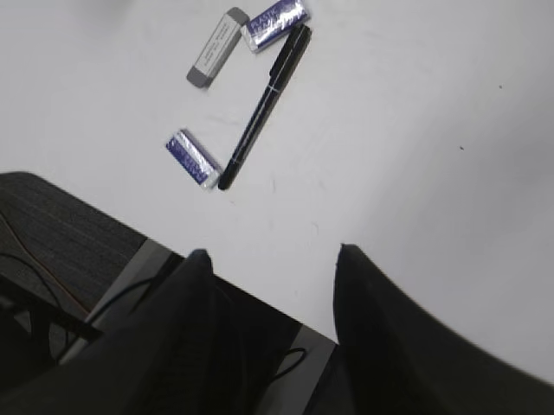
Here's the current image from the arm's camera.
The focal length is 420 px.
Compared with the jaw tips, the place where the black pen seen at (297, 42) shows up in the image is higher.
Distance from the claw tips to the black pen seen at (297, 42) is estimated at 22.4 cm.
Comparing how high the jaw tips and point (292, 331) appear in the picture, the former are higher.
